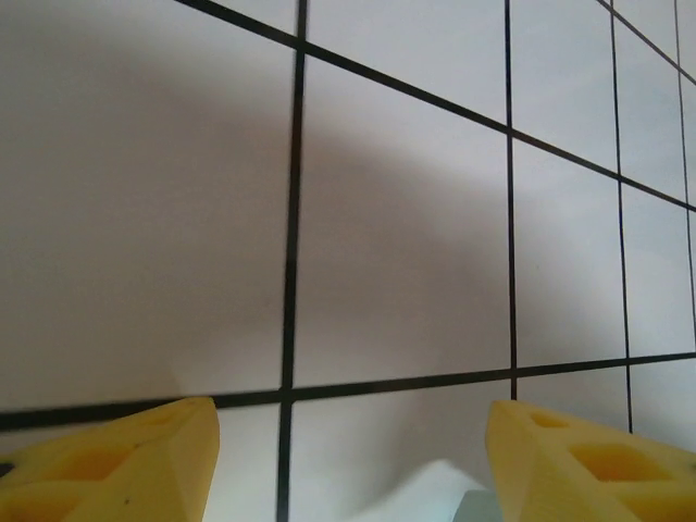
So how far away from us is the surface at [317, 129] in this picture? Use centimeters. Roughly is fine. 13
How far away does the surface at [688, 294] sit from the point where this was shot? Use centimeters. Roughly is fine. 28
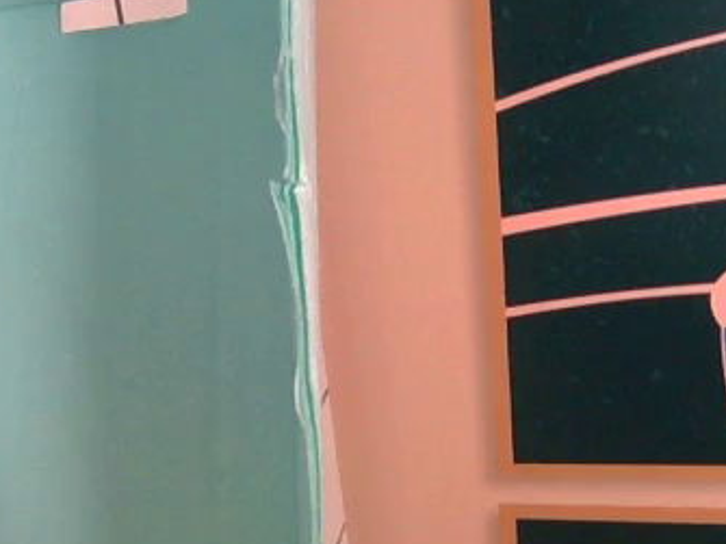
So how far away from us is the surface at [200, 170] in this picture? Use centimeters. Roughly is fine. 13
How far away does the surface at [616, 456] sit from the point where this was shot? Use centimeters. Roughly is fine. 56
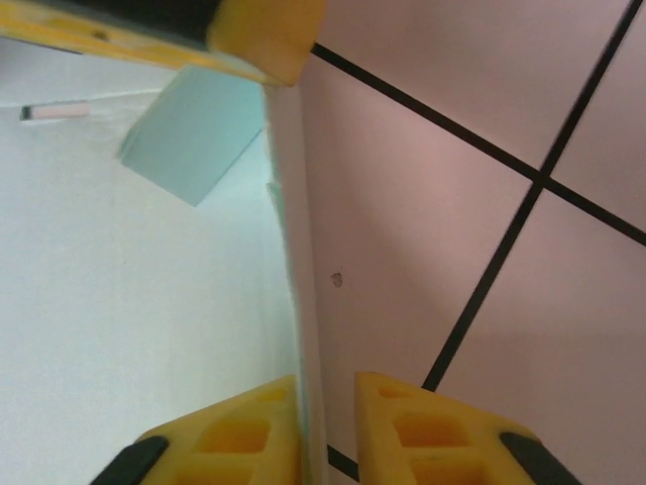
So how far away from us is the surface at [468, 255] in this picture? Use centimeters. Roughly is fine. 12
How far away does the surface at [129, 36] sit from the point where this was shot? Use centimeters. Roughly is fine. 4
